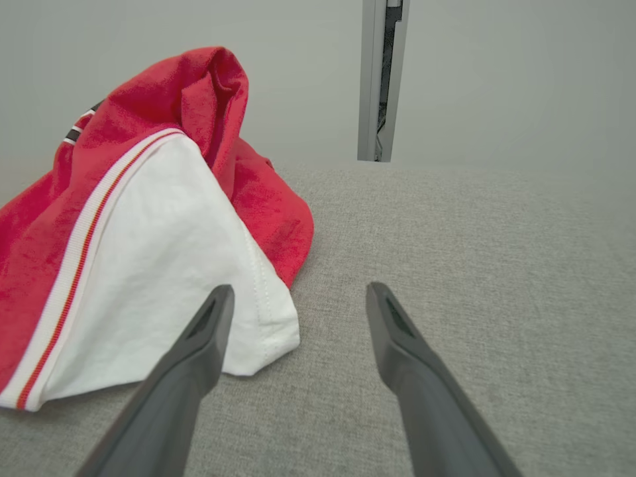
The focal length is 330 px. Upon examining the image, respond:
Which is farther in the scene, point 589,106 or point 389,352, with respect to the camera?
point 589,106

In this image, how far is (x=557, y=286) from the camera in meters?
0.20

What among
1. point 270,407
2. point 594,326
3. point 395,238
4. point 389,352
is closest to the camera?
point 389,352

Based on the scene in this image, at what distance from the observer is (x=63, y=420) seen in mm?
133

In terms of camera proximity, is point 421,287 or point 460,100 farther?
point 460,100

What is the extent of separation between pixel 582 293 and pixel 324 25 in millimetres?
495

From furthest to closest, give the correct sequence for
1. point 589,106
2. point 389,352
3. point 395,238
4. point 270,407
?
point 589,106, point 395,238, point 270,407, point 389,352

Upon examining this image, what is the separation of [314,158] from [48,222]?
20.88 inches

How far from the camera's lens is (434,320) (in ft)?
0.57

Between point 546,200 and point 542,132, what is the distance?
1.093ft

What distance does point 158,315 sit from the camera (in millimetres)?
143

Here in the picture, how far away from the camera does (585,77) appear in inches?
18.90

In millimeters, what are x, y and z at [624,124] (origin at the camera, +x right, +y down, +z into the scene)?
(459, -170, 505)

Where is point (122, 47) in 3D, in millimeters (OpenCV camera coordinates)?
(-358, -352, 568)

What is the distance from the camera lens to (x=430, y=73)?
1.715ft

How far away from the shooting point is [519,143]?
21.94 inches

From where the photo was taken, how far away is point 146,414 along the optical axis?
0.197 ft

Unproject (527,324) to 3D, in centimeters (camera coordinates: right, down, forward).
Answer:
(10.7, 4.4, 17.5)

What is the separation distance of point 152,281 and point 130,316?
1.8 cm

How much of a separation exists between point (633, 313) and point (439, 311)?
0.10 metres

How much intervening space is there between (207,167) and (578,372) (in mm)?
196

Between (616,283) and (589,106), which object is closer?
(616,283)

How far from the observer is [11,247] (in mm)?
150
